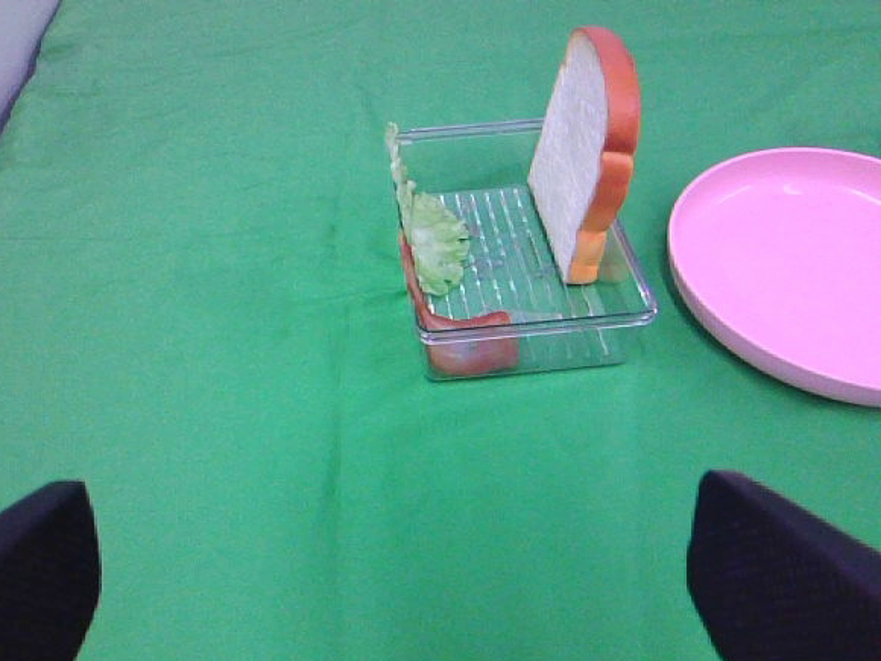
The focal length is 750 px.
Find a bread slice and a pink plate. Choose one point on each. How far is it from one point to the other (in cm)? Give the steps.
Bread slice: pixel (582, 166), depth: about 44.2 cm
Pink plate: pixel (775, 231), depth: about 51.0 cm
Gap in the image plane: about 15.0 cm
Depth gap = 51.0 - 44.2 = 6.8 cm
Distance = sqrt(gap in the image plane^2 + depth gap^2) = sqrt(15.0^2 + 6.8^2) = 16.5 cm
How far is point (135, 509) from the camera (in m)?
0.395
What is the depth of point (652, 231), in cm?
52.2
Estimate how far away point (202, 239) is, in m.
0.529
